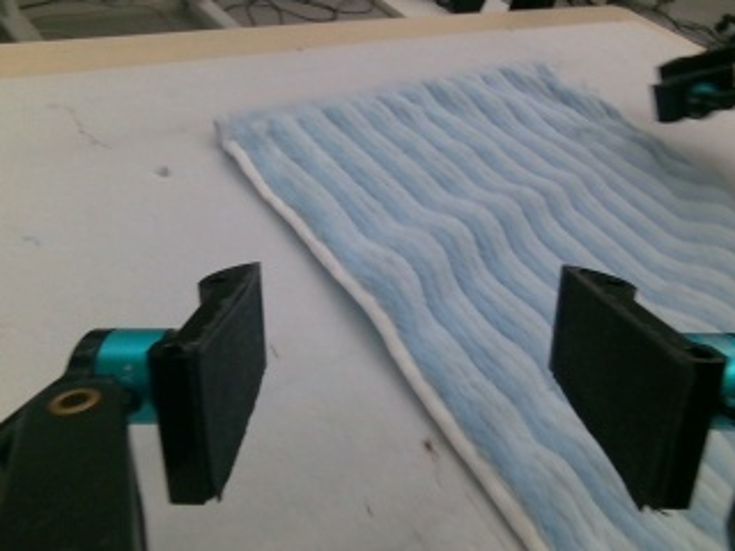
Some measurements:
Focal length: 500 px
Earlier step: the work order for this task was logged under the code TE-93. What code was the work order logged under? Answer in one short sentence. The work order was logged under TE-93.
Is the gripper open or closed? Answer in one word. Open
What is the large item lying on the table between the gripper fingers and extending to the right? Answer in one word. Towel
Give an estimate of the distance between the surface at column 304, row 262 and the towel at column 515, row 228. Roughly 0.103 metres.
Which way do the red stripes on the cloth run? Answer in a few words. The stripes are blue, running diagonally.
